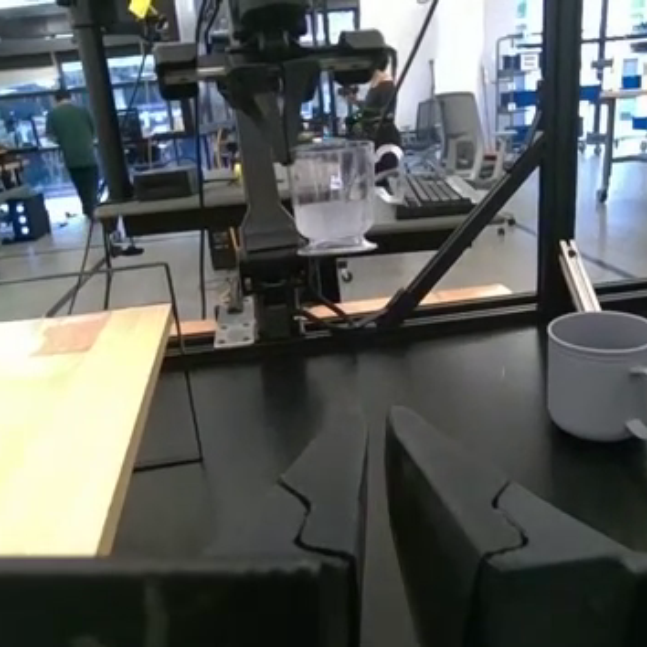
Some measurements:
**Question:** The grey mug at <607, 373> — how far ahead of the fingertips along the approach axis, in millimeters? Return JSON.
**Answer:** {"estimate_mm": 325}

**Question:** Relative to my gripper, is the grey mug at <607, 373> on the left or the right? Return JSON.
**Answer:** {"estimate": "right"}

